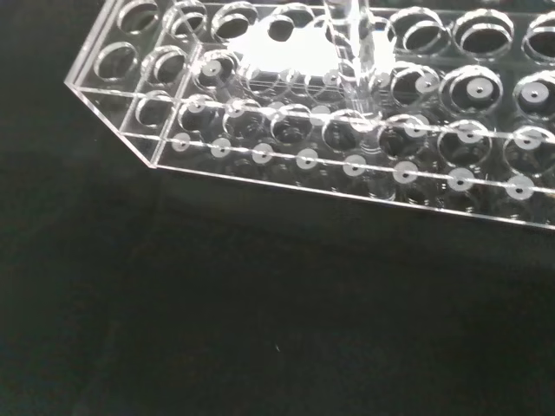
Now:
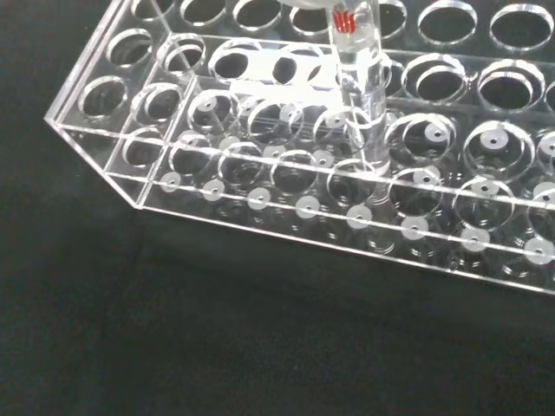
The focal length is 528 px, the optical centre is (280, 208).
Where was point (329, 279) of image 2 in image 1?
[328, 222]
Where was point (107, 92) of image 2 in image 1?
[119, 56]
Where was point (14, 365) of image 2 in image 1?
[48, 310]
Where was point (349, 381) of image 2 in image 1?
[348, 309]
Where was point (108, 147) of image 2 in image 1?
[122, 110]
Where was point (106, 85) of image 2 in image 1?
[118, 51]
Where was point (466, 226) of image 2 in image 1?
[451, 167]
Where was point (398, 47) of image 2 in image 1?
[383, 4]
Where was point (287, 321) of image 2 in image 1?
[291, 260]
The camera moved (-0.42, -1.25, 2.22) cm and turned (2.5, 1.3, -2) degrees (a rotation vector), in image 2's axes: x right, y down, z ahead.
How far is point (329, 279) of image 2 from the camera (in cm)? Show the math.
Match in image 1: (328, 222)
Lens distortion: small
With the camera's turn undone = (328, 222) rotated by (-2.5, -1.3, 2) degrees = (315, 247)
Disparity in y = 247 - 279 = -32 px
Pixels from centre = 247 - 208 = 39 px
Depth = (focal length * move down - pixels from centre * move ahead) / disparity = (528 * (-1.25) - 39 * 2.22) / (-32) = (-660 - 86.58) / (-32) = -746.58 / (-32) = 23.3 cm
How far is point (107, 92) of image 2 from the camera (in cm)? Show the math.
Match in image 1: (119, 56)
Lens distortion: small
With the camera's turn undone = (119, 56) rotated by (-2.5, -1.3, 2) degrees = (113, 74)
Disparity in y = 74 - 92 = -18 px
Pixels from centre = 74 - 208 = -134 px
Depth = (focal length * move down - pixels from centre * move ahead) / disparity = (528 * (-1.25) - (-134) * 2.22) / (-18) = (-660 - (-297.48)) / (-18) = -362.52 / (-18) = 20.1 cm
